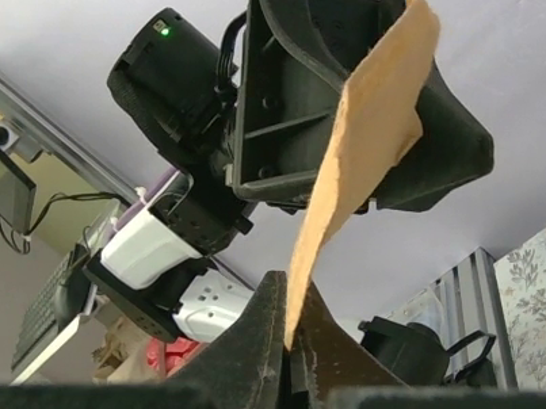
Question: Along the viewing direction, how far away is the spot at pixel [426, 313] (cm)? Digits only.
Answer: 75.7

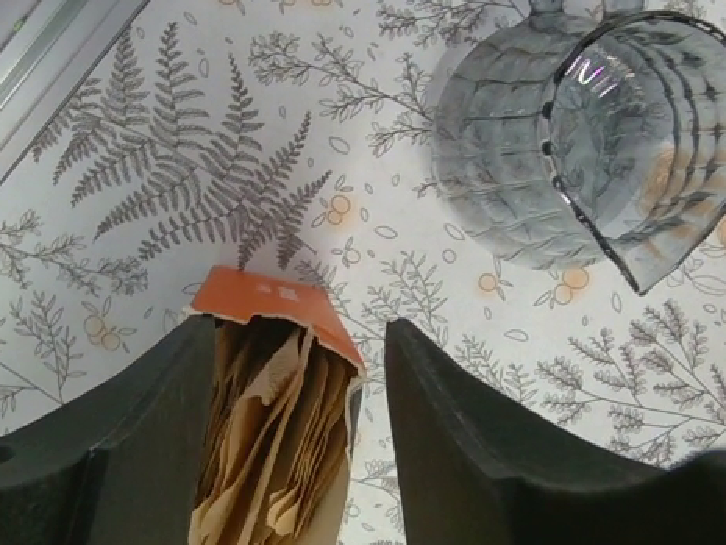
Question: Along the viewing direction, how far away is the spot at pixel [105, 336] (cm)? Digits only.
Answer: 29.9

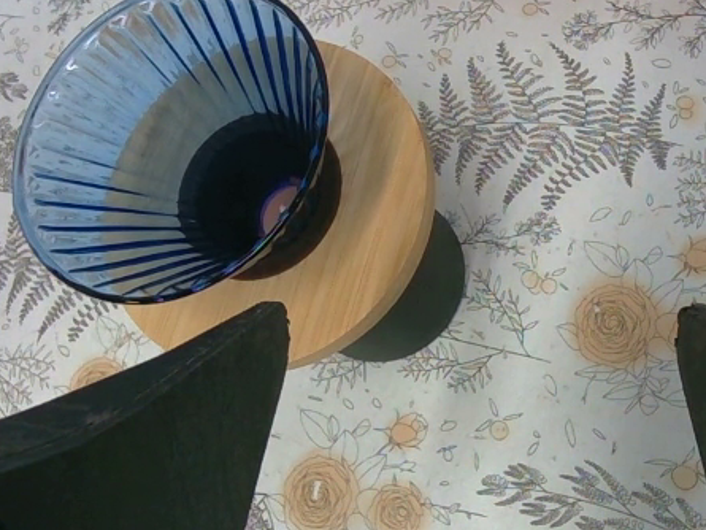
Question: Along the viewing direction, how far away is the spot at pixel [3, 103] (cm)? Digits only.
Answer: 50.6

